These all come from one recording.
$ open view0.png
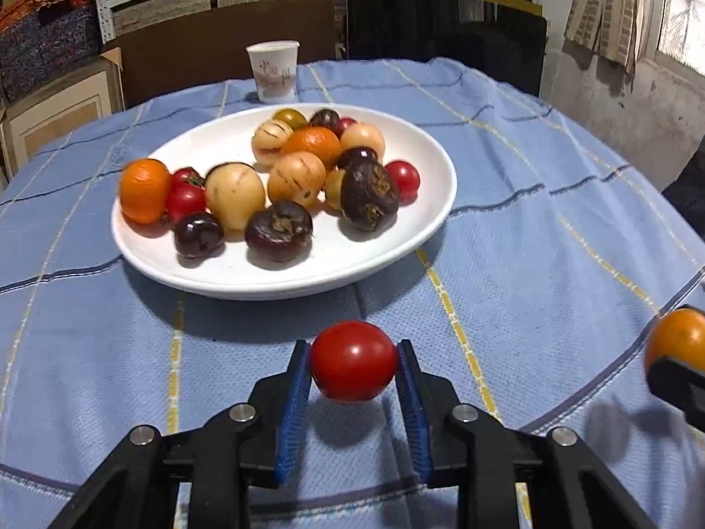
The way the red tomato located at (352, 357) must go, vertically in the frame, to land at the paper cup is up.
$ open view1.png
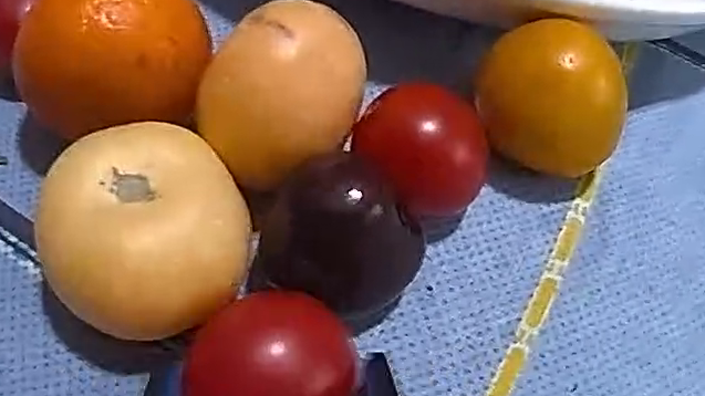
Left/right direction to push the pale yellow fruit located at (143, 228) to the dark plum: right.
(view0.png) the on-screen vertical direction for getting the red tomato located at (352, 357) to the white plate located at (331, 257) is up
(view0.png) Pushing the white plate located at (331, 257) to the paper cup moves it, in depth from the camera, farther
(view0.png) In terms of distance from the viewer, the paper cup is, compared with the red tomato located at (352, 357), farther.
